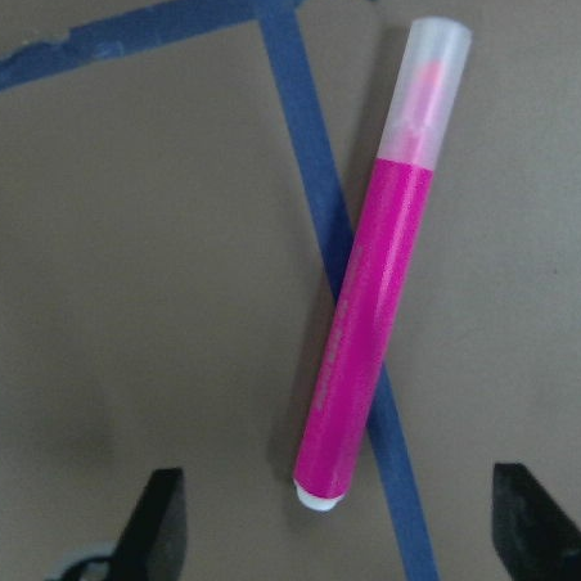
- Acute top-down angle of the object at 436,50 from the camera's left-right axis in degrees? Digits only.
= 76
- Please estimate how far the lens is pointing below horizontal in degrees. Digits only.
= 77
